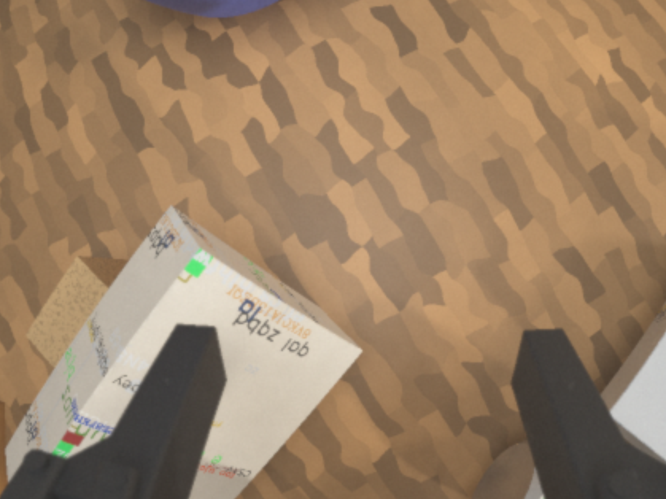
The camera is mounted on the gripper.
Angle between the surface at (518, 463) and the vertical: 0 deg
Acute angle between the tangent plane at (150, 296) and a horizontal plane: 44 deg
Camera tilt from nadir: 4 deg
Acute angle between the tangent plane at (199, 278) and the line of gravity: 45 deg
